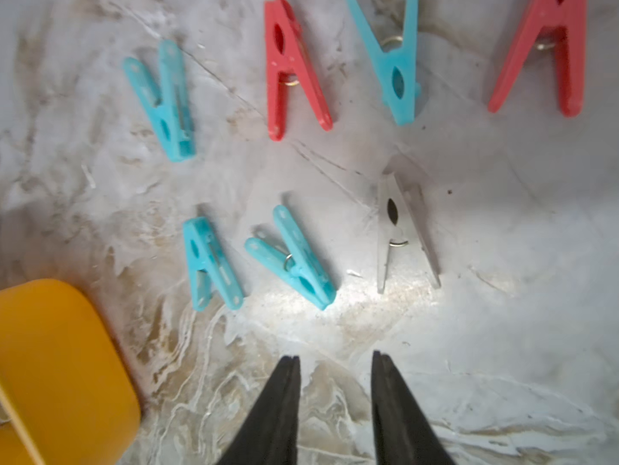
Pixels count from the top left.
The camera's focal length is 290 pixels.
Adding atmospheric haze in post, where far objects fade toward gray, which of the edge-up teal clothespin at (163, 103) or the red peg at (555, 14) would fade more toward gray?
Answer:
the edge-up teal clothespin
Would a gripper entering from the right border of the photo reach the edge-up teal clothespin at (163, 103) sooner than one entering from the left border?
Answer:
no
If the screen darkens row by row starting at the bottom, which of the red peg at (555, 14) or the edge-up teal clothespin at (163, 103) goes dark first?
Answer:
the edge-up teal clothespin
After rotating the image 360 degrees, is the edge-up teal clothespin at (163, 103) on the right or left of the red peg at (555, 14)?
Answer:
left
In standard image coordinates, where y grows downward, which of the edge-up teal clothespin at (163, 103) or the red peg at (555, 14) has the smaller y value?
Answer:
the red peg
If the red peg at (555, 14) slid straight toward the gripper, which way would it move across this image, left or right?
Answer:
left
